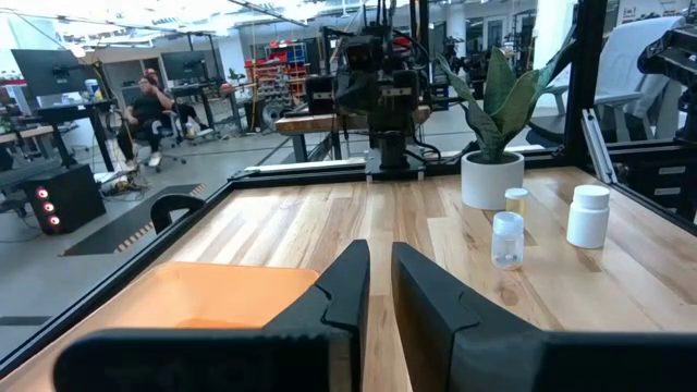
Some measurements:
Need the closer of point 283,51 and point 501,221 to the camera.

Point 501,221.

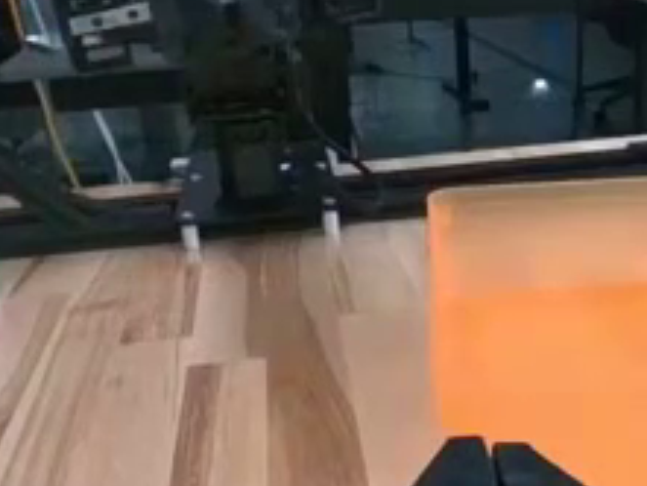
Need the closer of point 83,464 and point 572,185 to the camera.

Point 83,464.

